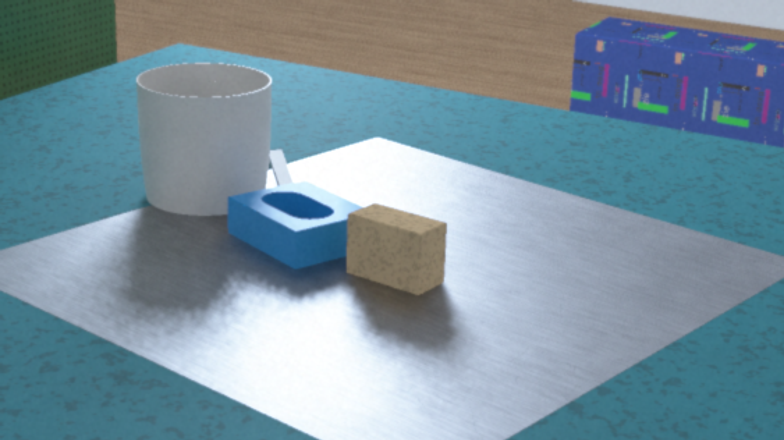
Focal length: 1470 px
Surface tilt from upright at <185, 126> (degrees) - 1°
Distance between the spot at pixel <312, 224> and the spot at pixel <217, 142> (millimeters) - 115 mm
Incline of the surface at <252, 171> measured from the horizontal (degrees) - 86°
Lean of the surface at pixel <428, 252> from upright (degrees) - 0°
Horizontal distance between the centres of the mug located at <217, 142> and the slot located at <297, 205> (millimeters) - 119 mm
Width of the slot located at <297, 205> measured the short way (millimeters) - 34 mm
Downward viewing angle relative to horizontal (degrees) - 20°
